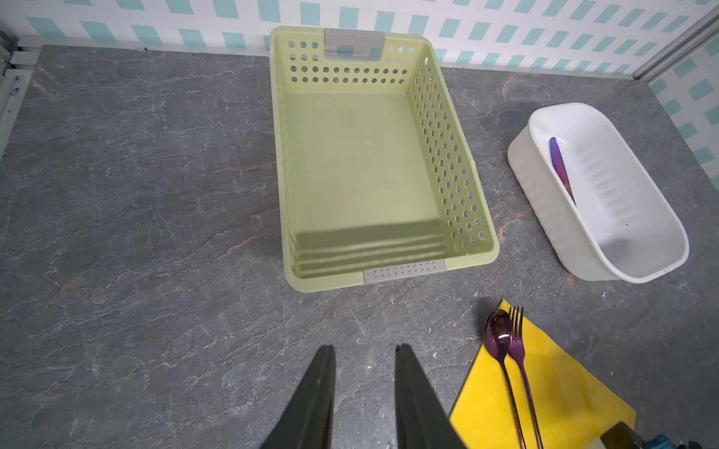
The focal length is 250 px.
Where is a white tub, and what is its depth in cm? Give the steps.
Position in the image: (618, 237)
Endpoints: (545, 231), (641, 165)
Size in pixels = sqrt((641 - 545)^2 + (231 - 165)^2) = 116 px
True size ≈ 16.6 cm
Distance from the camera = focal length * true size / size in pixels = 250 * 16.6 / 116 = 35.8 cm
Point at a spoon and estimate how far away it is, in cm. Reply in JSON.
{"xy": [498, 324], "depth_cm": 29.4}
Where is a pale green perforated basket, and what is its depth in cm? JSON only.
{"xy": [385, 212], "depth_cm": 33.3}
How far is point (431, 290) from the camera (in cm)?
31.2
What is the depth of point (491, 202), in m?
0.376
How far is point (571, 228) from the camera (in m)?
0.329
